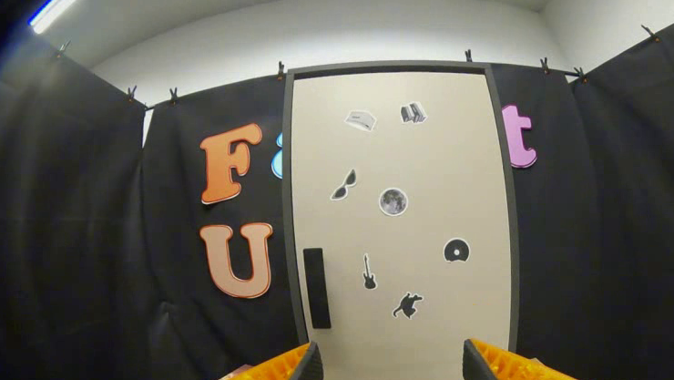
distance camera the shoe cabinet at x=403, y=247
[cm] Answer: approx. 43.5 cm
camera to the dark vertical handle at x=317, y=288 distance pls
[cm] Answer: approx. 42.1 cm
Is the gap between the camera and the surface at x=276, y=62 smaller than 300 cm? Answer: yes
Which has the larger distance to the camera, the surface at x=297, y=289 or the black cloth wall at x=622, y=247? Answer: the black cloth wall at x=622, y=247
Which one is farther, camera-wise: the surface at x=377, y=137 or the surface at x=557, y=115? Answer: the surface at x=557, y=115
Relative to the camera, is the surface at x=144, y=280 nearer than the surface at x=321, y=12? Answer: yes
